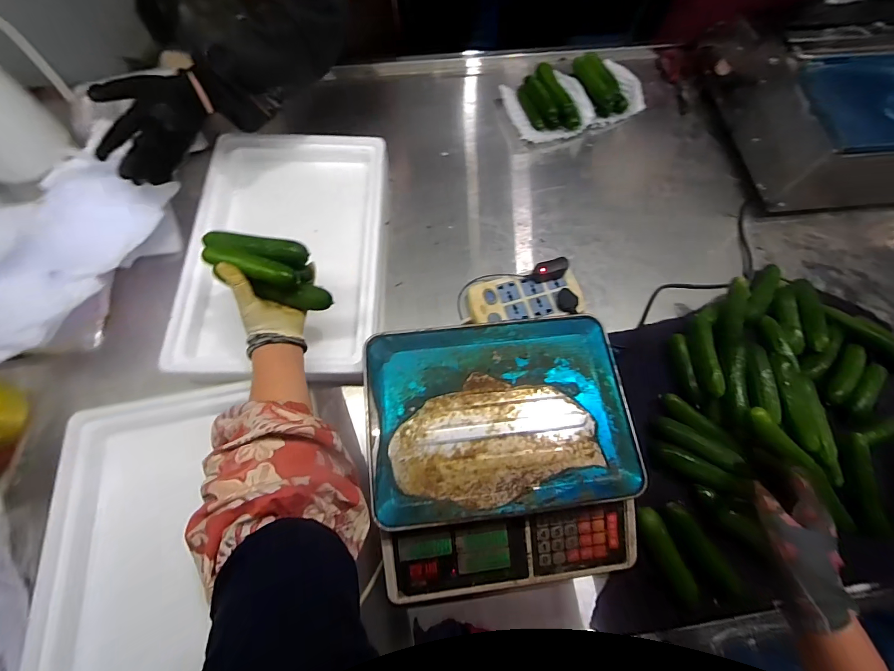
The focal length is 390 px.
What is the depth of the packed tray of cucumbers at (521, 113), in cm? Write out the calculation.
Edges: (510, 119), (588, 96)
Actual span ≈ 16.5 cm
Apparent span = √((588 - 510)² + (119 - 96)²) = 81 px
Depth = focal length · actual span / apparent span = 390 · 16.5 / 81 = 79.4 cm
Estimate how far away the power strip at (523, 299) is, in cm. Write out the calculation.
Edges: (461, 304), (581, 291)
Actual span ≈ 20.2 cm
Apparent span = √((581 - 461)² + (304 - 291)²) = 121 px
Depth = focal length · actual span / apparent span = 390 · 20.2 / 121 = 65.1 cm
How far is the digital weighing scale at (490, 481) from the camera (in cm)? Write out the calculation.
Edges: (505, 323), (505, 589)
Actual span ≈ 35.3 cm
Apparent span = 589 - 323 = 266 px
Depth = focal length · actual span / apparent span = 390 · 35.3 / 266 = 51.8 cm
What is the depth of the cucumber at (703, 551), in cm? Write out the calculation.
Edges: (666, 504), (740, 598)
Actual span ≈ 16.1 cm
Apparent span = √((740 - 666)² + (598 - 504)²) = 120 px
Depth = focal length · actual span / apparent span = 390 · 16.1 / 120 = 52.3 cm
